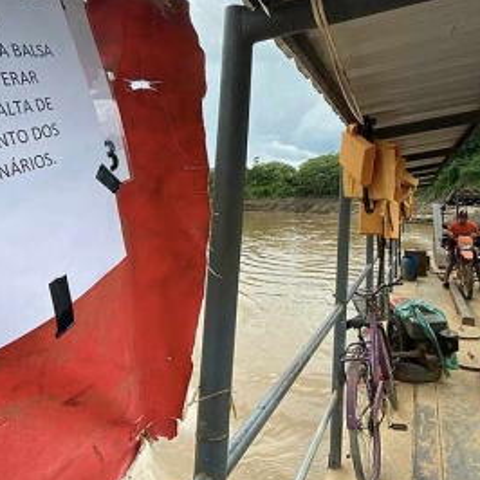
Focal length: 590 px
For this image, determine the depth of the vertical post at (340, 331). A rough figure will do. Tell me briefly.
Measured from the camera, the vertical post at (340, 331) is 273 centimetres away.
